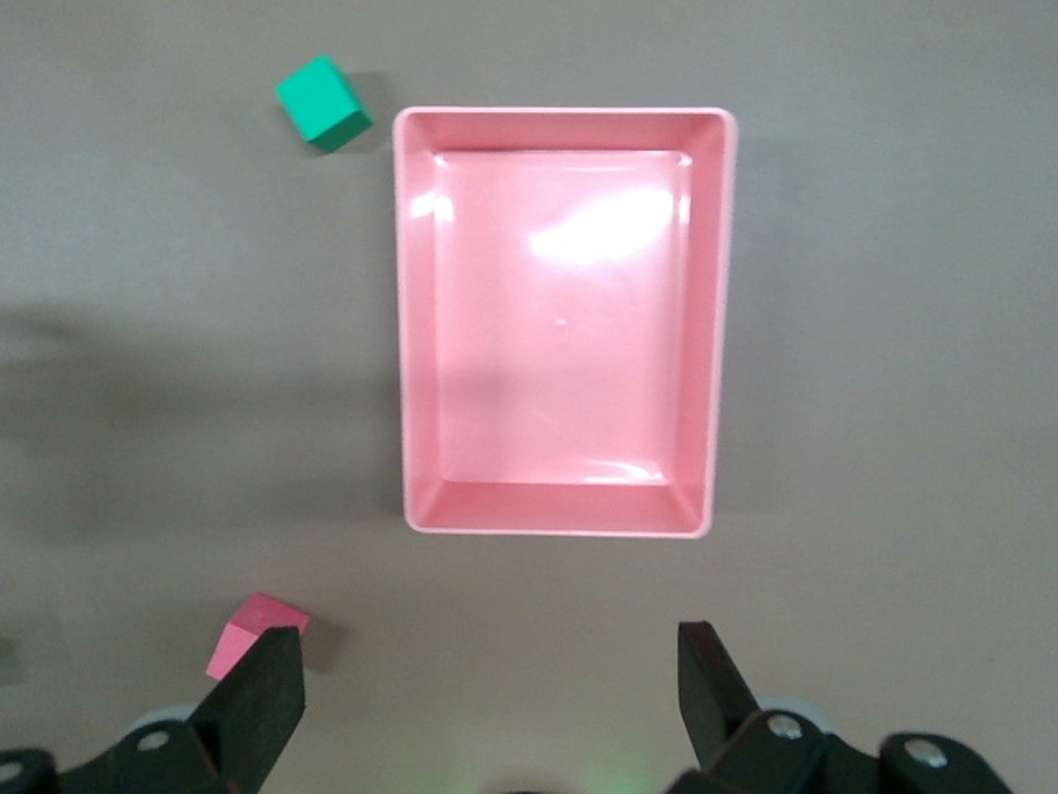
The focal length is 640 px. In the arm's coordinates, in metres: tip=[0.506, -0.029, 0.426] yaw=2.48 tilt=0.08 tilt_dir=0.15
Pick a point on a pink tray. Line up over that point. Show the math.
Pink tray: pixel (564, 232)
Where the gripper would land: (543, 382)
Error right in the picture ≈ 0.020 m
Error up in the picture ≈ 0.132 m
Picture right, in the arm's axes = (cos(yaw), sin(yaw)) = (cos(2.48), sin(2.48)) = (-0.789, 0.614)
Picture up, in the arm's axes = (-sin(yaw), cos(yaw)) = (-0.614, -0.789)
Move = error right × picture right + error up × picture up = 0.020 × (-0.789, 0.614) + 0.132 × (-0.614, -0.789) = (-0.097, -0.092) m
Target = tip + move = (0.506, -0.029) + (-0.097, -0.092) = (0.409, -0.121) m
Distance to move = √((-0.097)² + (-0.092)²) = 0.134 m
Lined up before moving (within 0.02 m)? 0.134 ≥ 0.02, so no
